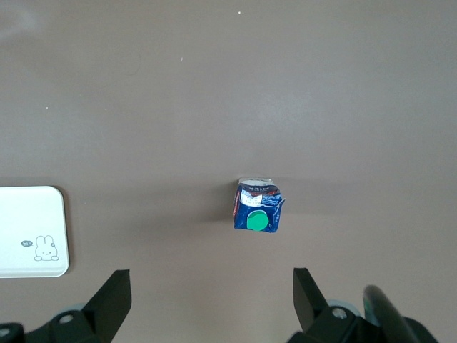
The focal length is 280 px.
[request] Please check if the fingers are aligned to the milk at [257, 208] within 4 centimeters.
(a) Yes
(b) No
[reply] b
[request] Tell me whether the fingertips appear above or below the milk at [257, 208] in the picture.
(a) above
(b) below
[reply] b
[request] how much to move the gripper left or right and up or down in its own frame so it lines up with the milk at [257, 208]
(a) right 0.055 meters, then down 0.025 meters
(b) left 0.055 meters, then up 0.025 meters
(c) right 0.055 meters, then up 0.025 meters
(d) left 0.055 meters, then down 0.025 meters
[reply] a
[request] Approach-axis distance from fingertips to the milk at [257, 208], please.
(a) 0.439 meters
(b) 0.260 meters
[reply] b
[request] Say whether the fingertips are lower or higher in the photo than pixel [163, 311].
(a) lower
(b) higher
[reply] b
